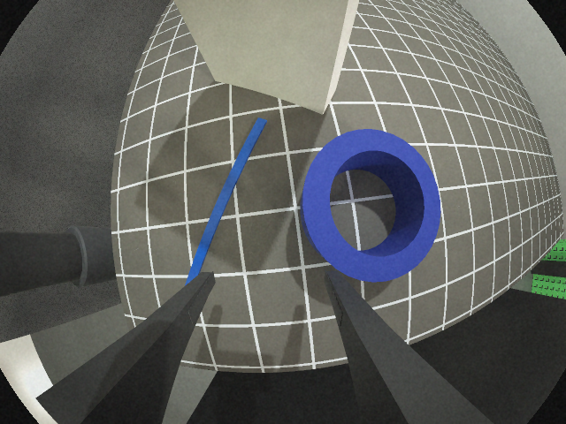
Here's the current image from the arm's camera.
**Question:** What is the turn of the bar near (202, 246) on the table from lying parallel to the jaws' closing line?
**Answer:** 65 deg.

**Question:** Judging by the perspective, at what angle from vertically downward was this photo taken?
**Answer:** 6 deg.

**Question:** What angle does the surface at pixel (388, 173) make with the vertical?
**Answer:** 0 deg.

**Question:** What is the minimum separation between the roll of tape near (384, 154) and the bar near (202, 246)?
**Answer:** 5.9 cm.

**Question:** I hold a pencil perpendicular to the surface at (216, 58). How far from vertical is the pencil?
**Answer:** 90 deg.

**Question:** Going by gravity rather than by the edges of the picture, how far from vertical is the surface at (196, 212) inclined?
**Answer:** 90 deg.

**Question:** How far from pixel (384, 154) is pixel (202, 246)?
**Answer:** 17.4 cm.

